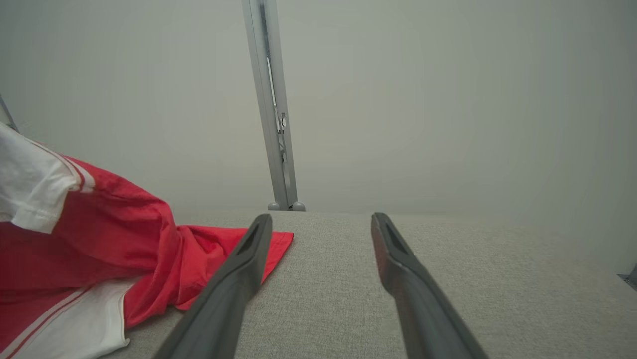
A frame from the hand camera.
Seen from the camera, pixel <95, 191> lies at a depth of 8.3 in.
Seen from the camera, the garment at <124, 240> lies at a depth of 9.7 in.
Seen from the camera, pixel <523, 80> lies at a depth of 19.4 in.
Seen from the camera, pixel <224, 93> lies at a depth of 24.8 in.
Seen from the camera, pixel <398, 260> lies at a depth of 3.1 in.
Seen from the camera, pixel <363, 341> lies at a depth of 7.9 in.
